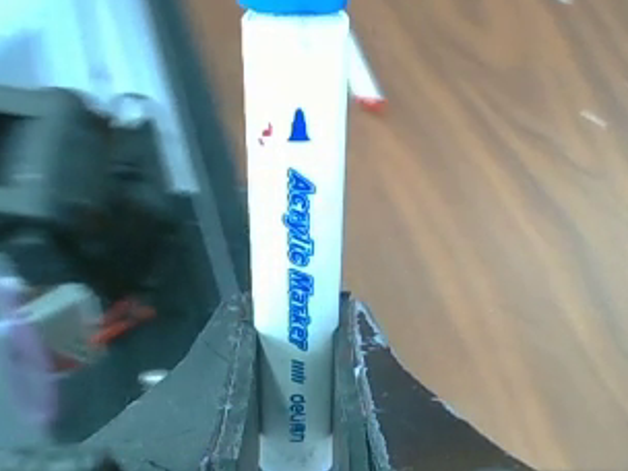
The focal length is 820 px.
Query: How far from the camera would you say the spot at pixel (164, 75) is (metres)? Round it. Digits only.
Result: 0.57
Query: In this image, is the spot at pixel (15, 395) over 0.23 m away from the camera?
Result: yep
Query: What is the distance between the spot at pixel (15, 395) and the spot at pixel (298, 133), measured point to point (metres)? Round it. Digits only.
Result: 0.46
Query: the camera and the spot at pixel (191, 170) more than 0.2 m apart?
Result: yep
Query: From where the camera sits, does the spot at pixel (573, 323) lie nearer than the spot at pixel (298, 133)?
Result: nope
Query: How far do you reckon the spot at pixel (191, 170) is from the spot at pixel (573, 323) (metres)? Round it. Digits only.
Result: 0.26
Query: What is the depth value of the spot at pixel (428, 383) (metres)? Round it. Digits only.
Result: 0.41
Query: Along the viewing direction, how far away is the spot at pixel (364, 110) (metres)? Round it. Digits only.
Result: 0.49
